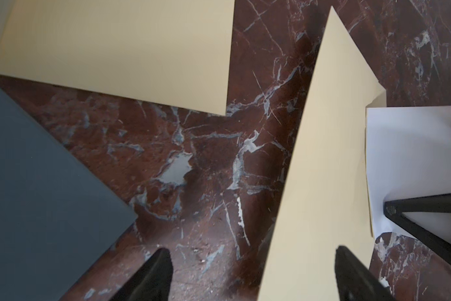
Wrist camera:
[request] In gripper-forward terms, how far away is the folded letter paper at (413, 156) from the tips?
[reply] 0.120 m
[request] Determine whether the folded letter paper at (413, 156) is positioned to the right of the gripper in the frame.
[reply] yes
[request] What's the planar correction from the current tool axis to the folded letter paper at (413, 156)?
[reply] 0.155 m to the right, 0.027 m down
